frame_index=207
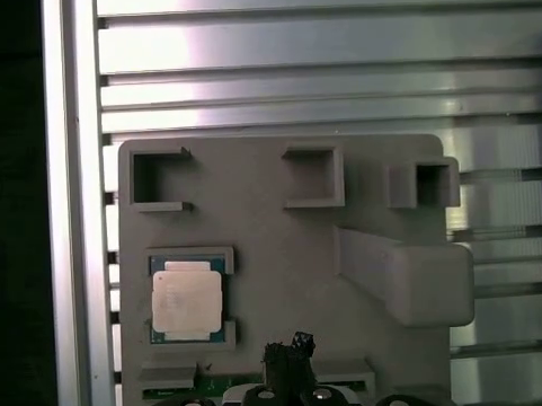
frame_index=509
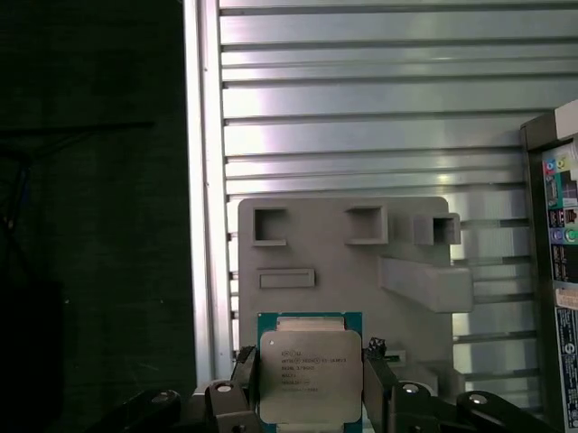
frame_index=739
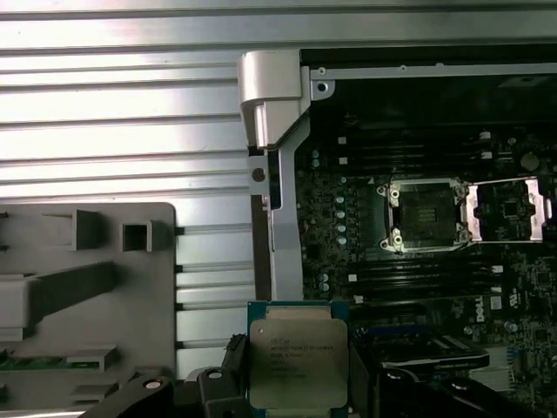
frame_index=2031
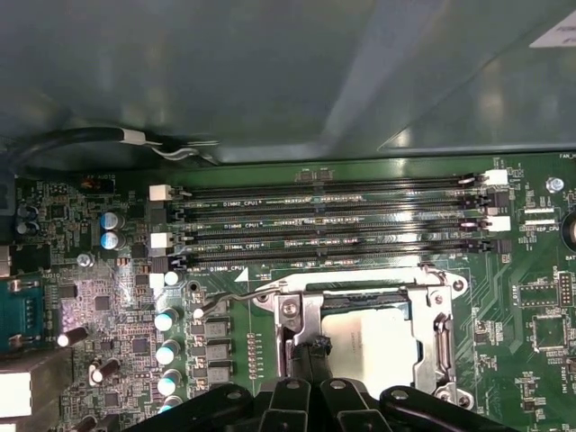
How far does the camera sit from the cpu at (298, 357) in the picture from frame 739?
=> about 14.9 centimeters
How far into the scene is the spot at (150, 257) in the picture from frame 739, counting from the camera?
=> about 35.8 centimeters
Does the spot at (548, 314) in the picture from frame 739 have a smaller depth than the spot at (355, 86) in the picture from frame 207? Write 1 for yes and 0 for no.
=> 0
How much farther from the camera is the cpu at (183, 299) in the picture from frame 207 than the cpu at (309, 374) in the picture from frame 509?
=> 13.1 centimeters
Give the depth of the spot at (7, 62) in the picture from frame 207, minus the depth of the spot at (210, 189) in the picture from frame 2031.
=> 92.9 centimeters
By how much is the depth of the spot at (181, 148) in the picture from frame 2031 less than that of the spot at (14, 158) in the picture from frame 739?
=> 21.5 centimeters
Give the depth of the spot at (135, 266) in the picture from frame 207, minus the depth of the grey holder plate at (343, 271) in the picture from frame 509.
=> -7.2 centimeters
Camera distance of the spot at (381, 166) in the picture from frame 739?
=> about 35.6 centimeters
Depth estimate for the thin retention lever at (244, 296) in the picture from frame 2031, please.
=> about 16.9 centimeters
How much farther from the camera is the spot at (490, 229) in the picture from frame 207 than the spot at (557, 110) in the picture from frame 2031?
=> 20.0 centimeters
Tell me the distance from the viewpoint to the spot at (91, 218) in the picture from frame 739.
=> about 34.1 centimeters
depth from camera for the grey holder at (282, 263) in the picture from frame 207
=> about 29.8 centimeters
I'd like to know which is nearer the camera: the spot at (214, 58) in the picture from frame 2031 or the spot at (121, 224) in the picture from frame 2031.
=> the spot at (214, 58) in the picture from frame 2031
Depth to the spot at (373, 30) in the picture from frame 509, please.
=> about 38.2 centimeters
